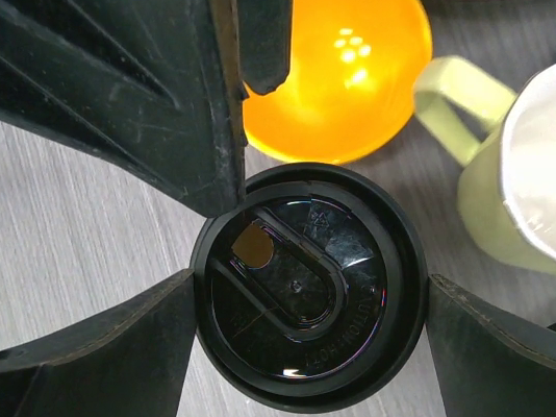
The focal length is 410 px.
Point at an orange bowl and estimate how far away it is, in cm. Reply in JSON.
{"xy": [362, 47], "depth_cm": 23.2}
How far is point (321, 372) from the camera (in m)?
0.135
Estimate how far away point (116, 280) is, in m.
0.276
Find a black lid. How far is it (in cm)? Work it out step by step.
Location: (309, 273)
Opposite edges: (298, 164), (323, 409)
Apparent size = √((323 - 298)² + (409 - 164)²) = 246 px
True size ≈ 8.5 cm
Depth = focal length · true size / apparent size = 410 · 8.5 / 246 = 14.2 cm
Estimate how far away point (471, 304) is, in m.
0.108
